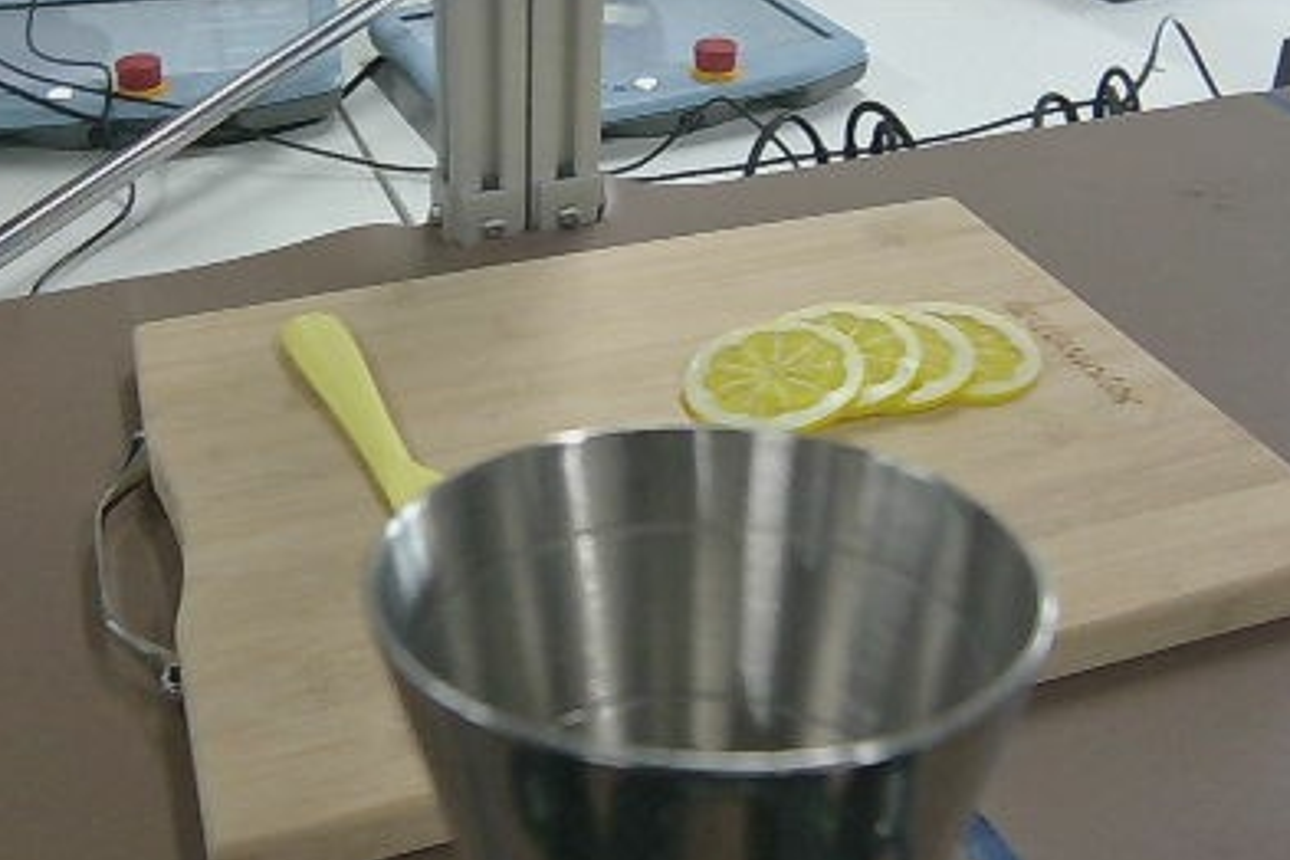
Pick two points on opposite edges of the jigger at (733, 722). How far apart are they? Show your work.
True span ≈ 4.1 cm
Opposite edges: (411, 722), (1006, 722)
Span in pixels = 1006 − 411 = 595 px
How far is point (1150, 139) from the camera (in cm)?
72.4
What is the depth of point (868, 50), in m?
1.105
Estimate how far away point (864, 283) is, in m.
0.560
